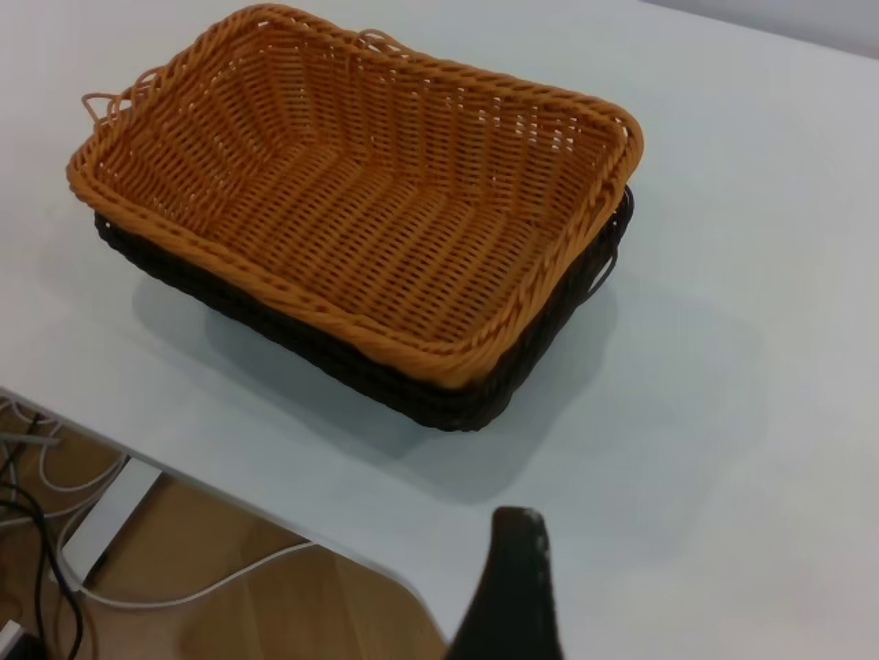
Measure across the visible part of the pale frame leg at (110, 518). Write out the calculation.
Real span: about 6.0 cm
Opposite edges: (93, 506), (121, 527)
Span in pixels = sqrt((121 - 93)^2 + (527 - 506)^2) = 35 px
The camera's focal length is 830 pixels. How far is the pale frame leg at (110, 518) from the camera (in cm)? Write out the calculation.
Depth = focal length * real span / span in pixels = 830 * 6.0 / 35 = 142.3 cm
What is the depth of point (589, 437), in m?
0.527
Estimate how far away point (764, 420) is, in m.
0.527
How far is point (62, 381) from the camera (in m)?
0.570
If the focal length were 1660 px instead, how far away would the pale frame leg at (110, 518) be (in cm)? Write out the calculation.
Depth = focal length * real span / span in pixels = 1660 * 6.0 / 35 = 284.6 cm
